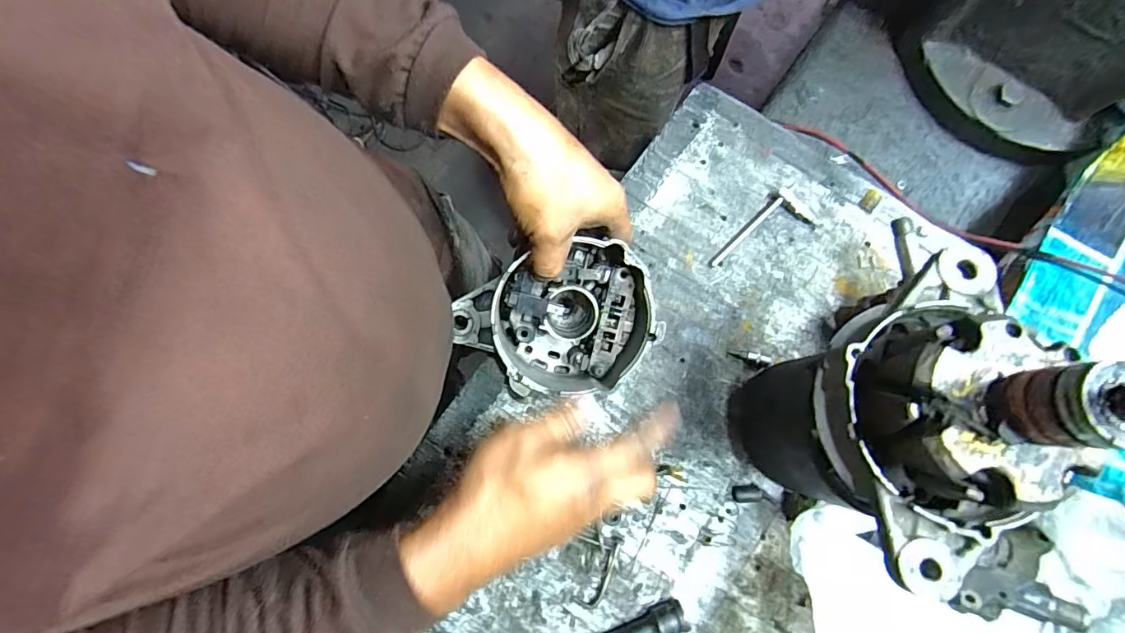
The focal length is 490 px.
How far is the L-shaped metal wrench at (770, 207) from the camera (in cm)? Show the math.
Edge pixels: (708, 263), (814, 217)
Real size across the view ≈ 10.8 cm
Apparent size = sqrt((814 - 708)^2 + (263 - 217)^2) = 116 px
Distance = focal length * real size / apparent size = 490 * 10.8 / 116 = 45.6 cm
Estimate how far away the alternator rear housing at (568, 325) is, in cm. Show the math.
Edge pixels: (453, 325), (661, 325)
Real size across the view ≈ 16.9 cm
Apparent size = 661 - 453 = 208 px
Distance = focal length * real size / apparent size = 490 * 16.9 / 208 = 39.8 cm
